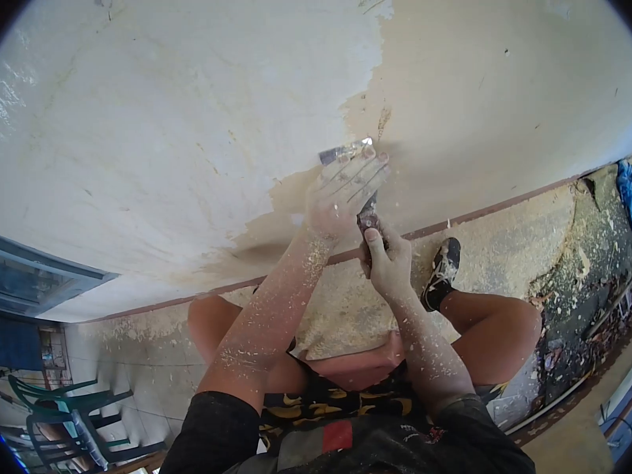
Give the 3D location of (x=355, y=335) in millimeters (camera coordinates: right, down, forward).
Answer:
(132, 331, 763)

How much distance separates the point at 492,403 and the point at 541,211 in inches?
31.45

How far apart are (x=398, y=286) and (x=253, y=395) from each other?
0.748 ft

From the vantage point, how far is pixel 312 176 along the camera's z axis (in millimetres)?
305

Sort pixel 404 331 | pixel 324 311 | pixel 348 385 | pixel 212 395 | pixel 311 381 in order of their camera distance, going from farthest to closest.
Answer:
pixel 324 311 > pixel 348 385 > pixel 311 381 > pixel 404 331 > pixel 212 395

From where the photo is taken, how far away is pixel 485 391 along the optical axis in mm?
275

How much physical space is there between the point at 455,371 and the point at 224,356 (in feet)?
1.07

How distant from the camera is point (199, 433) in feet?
0.53

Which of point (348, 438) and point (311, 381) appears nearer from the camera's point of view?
point (348, 438)

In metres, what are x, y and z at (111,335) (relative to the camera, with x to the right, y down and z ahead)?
(-1.290, 0.613, 1.027)

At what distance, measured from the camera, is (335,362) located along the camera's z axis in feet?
1.94

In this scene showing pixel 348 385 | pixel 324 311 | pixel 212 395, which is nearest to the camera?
pixel 212 395

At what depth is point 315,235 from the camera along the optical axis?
318 millimetres

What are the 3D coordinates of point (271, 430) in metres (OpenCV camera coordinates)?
(-0.088, 0.378, 0.357)

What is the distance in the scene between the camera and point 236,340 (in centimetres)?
27.2

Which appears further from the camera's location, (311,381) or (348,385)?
(348,385)

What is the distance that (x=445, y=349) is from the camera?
294 millimetres

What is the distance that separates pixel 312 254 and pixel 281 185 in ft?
0.33

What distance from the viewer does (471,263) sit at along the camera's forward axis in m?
0.72

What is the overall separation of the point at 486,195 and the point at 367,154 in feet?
1.63

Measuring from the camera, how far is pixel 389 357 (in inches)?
20.89

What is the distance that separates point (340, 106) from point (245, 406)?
1.047 feet

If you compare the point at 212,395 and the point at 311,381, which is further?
the point at 311,381
